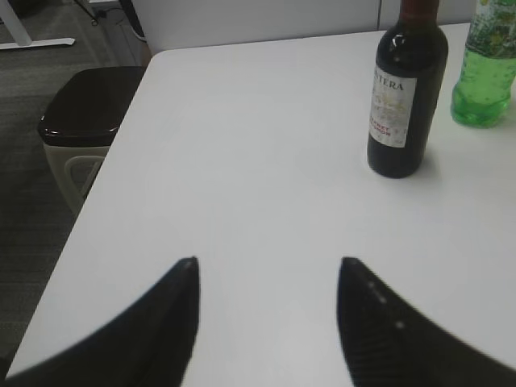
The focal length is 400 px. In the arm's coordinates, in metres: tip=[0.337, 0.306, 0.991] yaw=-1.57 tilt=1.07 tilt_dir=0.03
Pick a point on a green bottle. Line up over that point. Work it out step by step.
Green bottle: at (485, 72)
Going straight down, the gripper lands: below the picture
Offset right in the picture ≈ 0.239 m
Offset up in the picture ≈ 0.331 m
Picture right, in the arm's axes = (cos(yaw), sin(yaw)) = (cos(-1.57), sin(-1.57)) = (0.001, -1.000)
Picture up, in the arm's axes = (-sin(yaw), cos(yaw)) = (1.000, 0.001)
Move = offset right × picture right + offset up × picture up = 0.239 × (0.001, -1.000) + 0.331 × (1.000, 0.001) = (0.331, -0.239) m
New position = tip + move = (0.337, 0.306) + (0.331, -0.239) = (0.668, 0.067) m
Distance to move = √(0.331² + (-0.239)²) = 0.408 m
Lined up to begin with (within 0.02 m)? 0.408 ≥ 0.02, so no
